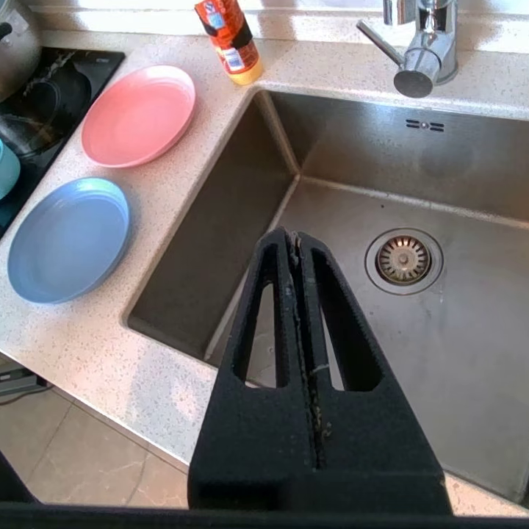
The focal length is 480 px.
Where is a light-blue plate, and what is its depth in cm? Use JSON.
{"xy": [67, 248], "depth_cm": 67.6}
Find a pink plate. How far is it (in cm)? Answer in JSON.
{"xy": [139, 118], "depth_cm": 75.5}
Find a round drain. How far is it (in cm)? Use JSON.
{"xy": [403, 256], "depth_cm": 71.7}
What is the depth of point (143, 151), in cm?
70.8
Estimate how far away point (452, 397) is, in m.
0.611
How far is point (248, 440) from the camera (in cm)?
6.8
